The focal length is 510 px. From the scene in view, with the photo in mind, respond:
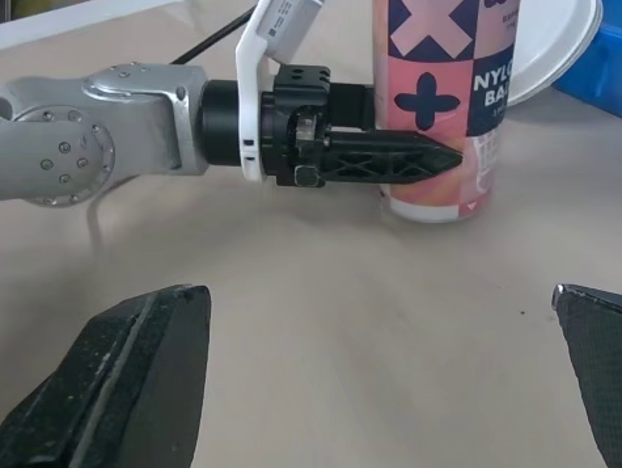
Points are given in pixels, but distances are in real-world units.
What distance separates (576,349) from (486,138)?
18.8 cm

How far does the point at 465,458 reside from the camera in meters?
0.18

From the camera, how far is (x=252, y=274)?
277 millimetres

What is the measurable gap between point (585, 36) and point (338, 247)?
0.21 metres

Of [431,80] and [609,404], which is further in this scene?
[431,80]

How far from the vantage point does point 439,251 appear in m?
0.28

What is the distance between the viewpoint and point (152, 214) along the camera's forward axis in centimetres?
32.7

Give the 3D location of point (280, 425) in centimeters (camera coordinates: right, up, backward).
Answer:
(-1.2, -7.7, -20.4)

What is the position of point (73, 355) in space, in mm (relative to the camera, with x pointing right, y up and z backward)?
(-31, -16, -67)

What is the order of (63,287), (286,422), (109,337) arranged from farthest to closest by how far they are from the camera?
1. (63,287)
2. (286,422)
3. (109,337)

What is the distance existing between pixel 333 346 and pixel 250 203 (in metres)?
0.13

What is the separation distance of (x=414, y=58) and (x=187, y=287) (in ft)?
0.62

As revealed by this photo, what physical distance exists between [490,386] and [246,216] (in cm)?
17.3

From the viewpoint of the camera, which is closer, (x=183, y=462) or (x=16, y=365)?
(x=183, y=462)

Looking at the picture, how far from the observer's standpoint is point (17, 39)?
0.63 m

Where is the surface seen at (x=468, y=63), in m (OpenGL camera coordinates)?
(0.072, 0.078, -0.233)

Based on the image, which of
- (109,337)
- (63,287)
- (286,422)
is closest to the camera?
(109,337)

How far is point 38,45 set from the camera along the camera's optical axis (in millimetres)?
612

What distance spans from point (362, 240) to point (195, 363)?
208 mm

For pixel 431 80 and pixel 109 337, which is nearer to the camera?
pixel 109 337

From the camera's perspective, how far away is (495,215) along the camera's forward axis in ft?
0.96

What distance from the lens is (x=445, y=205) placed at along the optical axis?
27.8 cm

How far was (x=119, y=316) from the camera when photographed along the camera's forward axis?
0.07 metres
